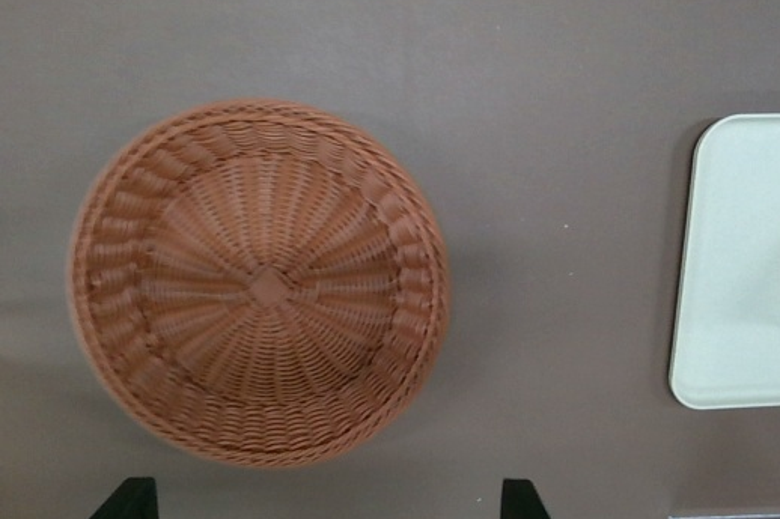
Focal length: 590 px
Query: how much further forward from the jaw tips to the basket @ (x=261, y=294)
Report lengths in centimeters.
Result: 33.7 cm
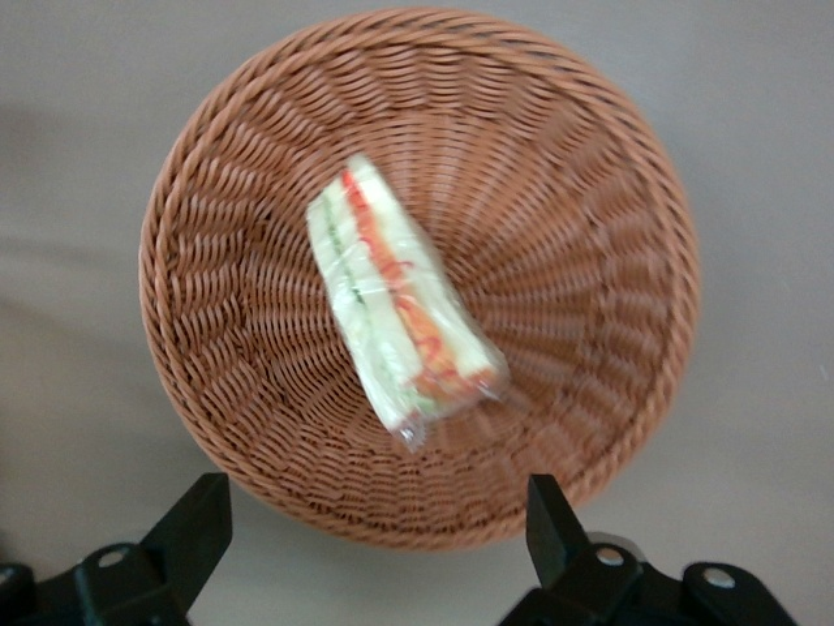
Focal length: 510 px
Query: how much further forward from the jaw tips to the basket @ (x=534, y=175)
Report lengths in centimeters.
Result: 13.8 cm
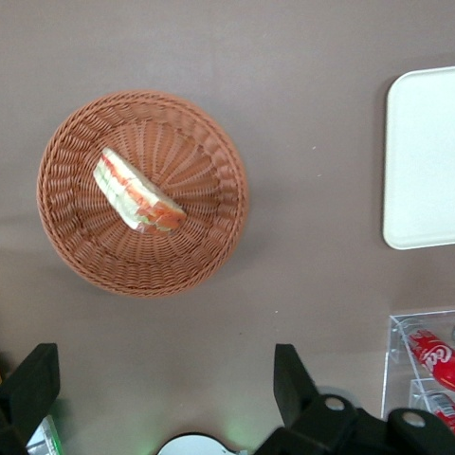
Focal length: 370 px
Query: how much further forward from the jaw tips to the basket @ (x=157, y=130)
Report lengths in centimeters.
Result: 39.0 cm
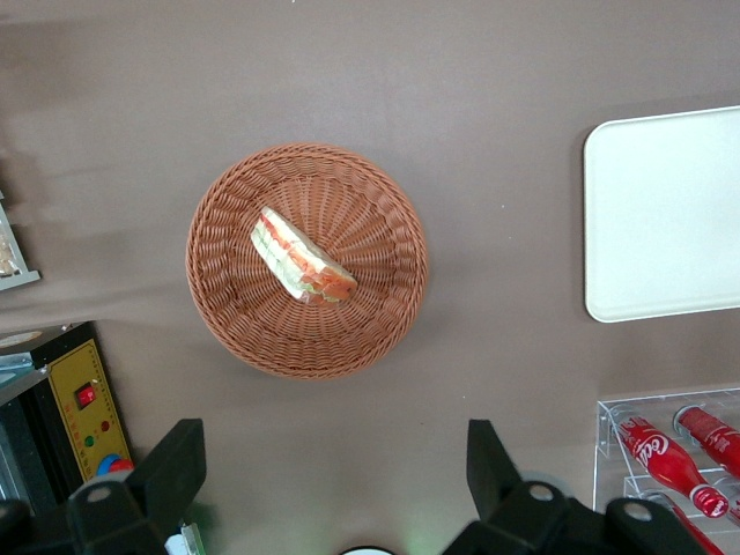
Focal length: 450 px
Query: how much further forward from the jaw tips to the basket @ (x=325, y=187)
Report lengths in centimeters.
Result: 42.5 cm
